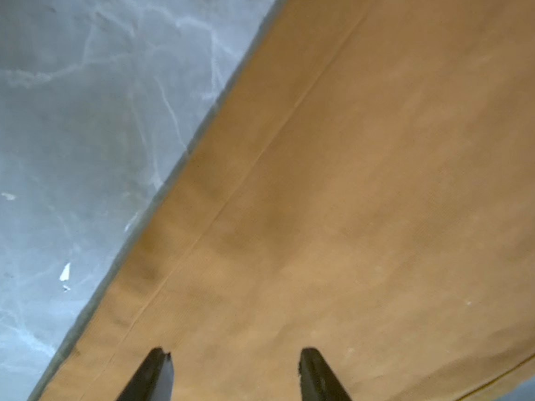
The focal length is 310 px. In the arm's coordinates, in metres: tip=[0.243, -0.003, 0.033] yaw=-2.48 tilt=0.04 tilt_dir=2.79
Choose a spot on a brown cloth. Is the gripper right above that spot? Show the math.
Brown cloth: pixel (410, 213)
Where the gripper would land: (227, 289)
Error right in the picture ≈ 0.062 m
Error up in the picture ≈ 0.031 m
Picture right, in the arm's axes = (cos(yaw), sin(yaw)) = (cos(-2.48), sin(-2.48)) = (-0.789, -0.614)
Picture up, in the arm's axes = (-sin(yaw), cos(yaw)) = (0.614, -0.789)
Move = error right × picture right + error up × picture up = 0.062 × (-0.789, -0.614) + 0.031 × (0.614, -0.789) = (-0.030, -0.063) m
Goal = tip + move = (0.243, -0.003) + (-0.030, -0.063) = (0.213, -0.066) m
Distance to move = √((-0.030)² + (-0.063)²) = 0.070 m
Lined up (within 0.02 m)? 0.070 ≥ 0.02, so no
